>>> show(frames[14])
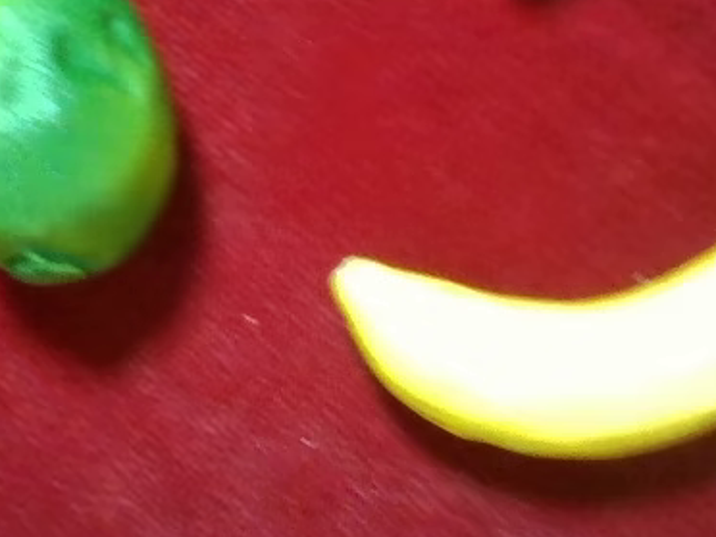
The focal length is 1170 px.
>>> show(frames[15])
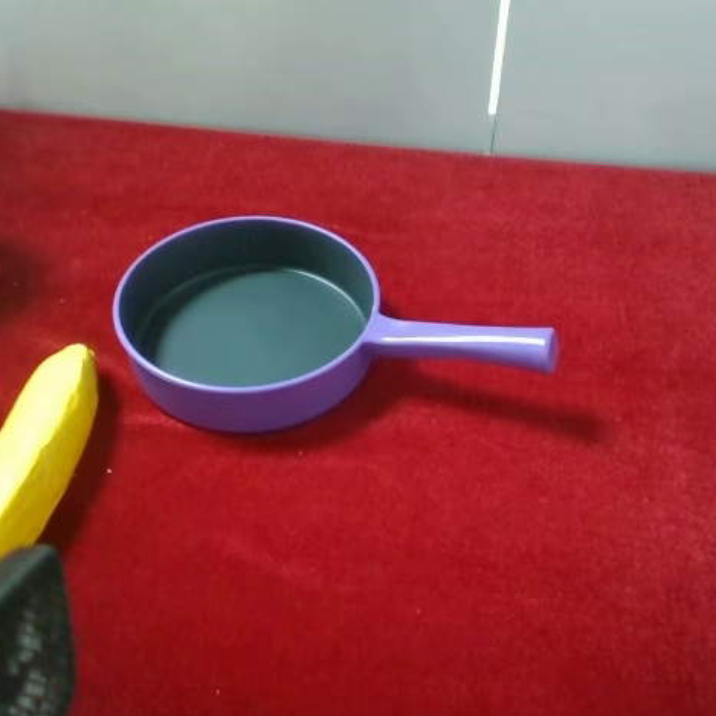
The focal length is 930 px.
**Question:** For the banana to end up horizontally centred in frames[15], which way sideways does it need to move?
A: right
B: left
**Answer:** A

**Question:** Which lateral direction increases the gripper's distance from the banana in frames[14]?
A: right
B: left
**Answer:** B

